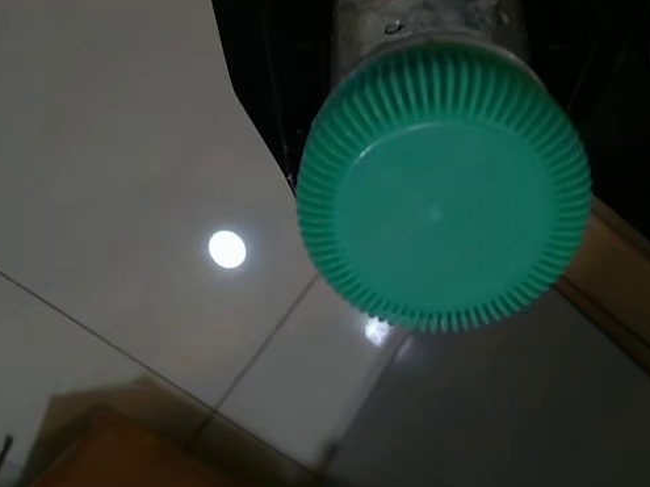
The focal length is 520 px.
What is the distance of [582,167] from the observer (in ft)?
0.196

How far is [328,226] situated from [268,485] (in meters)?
0.817

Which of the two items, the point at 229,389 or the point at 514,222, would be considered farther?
the point at 229,389

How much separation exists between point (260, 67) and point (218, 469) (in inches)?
32.06

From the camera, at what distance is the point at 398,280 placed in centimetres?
6.5

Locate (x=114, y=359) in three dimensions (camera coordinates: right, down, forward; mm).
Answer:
(-291, 162, 736)

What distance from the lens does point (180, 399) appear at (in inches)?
29.71

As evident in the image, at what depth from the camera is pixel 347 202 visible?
63 mm

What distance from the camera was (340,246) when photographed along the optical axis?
66 millimetres

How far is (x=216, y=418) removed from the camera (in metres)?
0.760

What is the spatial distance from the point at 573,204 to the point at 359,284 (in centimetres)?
2.8

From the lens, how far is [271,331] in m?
0.721

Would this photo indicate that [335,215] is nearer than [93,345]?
Yes

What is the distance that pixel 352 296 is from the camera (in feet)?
0.226

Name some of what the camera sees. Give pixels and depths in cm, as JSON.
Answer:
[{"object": "ribbed green cap", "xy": [445, 188], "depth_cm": 5.9}]

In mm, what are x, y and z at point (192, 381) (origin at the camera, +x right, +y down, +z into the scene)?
(-188, 197, 745)

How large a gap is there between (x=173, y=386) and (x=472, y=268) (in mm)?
751
